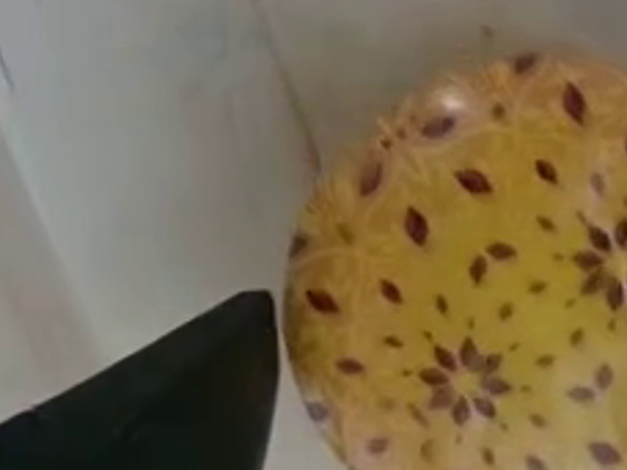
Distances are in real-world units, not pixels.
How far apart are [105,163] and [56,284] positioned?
0.071ft

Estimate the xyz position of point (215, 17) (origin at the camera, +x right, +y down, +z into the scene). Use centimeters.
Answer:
(-1.4, -3.3, 14.1)

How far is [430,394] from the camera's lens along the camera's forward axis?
0.118 meters

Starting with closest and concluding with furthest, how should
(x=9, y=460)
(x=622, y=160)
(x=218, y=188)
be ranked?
(x=9, y=460) < (x=622, y=160) < (x=218, y=188)

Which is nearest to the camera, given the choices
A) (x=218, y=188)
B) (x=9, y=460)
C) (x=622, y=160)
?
(x=9, y=460)

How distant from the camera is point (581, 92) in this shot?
4.18 inches

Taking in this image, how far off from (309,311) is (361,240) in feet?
0.039

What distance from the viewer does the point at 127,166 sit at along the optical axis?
0.149 meters

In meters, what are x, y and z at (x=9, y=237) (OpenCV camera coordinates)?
(-0.047, 0.000, 0.155)

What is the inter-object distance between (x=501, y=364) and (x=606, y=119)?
3.4cm

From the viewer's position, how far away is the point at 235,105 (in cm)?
14.3

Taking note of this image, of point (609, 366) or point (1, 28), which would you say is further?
point (1, 28)

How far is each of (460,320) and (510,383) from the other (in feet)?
0.035

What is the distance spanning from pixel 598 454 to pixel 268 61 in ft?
0.248

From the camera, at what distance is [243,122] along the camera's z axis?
14.3cm

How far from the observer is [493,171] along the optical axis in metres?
0.110

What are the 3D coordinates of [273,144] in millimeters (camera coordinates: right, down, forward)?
(-5, -14, 143)

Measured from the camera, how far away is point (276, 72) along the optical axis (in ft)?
0.462

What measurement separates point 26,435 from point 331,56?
7.9 centimetres

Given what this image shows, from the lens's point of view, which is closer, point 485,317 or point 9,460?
point 9,460

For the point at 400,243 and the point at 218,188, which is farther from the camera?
the point at 218,188

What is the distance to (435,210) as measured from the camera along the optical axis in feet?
0.372

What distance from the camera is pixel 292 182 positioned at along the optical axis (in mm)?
144
